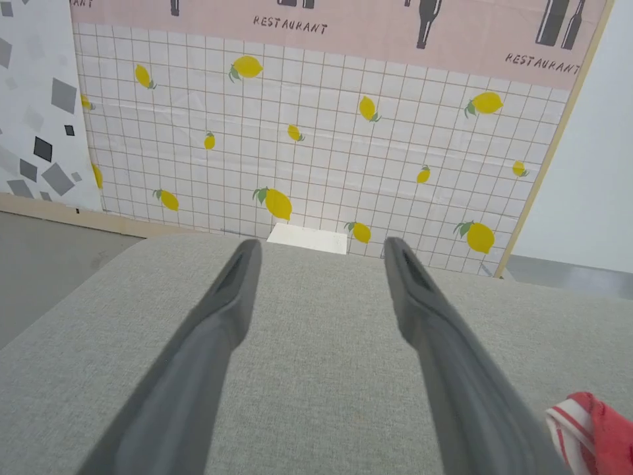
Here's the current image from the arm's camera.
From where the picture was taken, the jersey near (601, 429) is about 8 inches away.
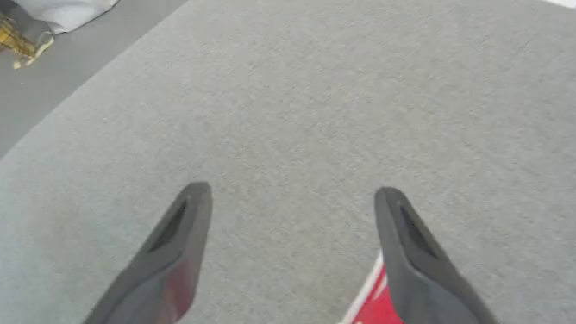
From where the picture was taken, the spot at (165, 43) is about 19 inches away.
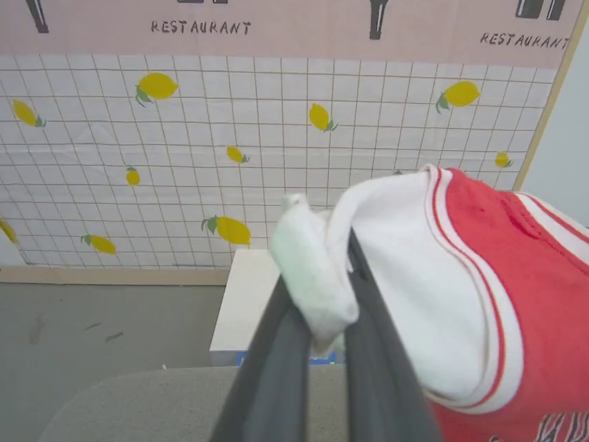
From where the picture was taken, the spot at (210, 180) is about 31 inches away.
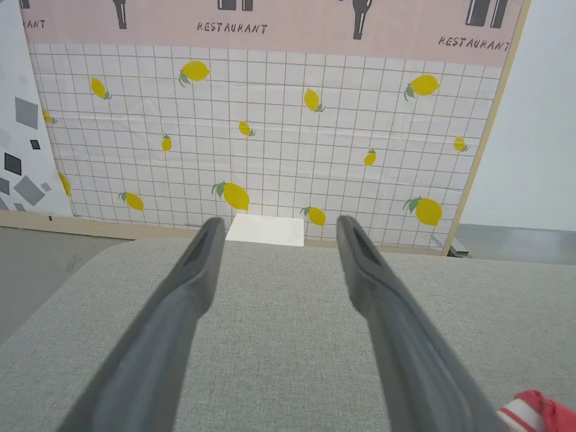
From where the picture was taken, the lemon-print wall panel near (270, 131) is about 32 inches away.
